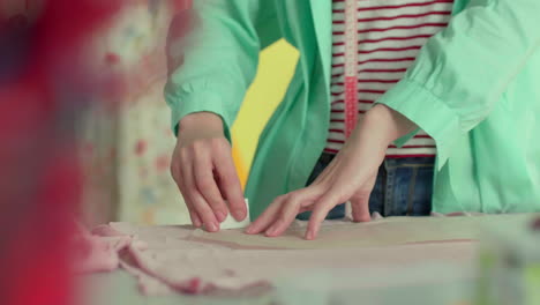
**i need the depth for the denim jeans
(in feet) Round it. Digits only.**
5

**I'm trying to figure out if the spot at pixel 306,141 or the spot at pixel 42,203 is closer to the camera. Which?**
spot at pixel 42,203

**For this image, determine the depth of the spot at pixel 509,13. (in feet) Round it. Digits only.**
4

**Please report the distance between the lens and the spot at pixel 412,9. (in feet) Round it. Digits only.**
5

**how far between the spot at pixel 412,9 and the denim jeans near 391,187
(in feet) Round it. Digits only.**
1

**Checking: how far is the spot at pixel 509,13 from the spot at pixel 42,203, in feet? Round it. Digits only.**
3

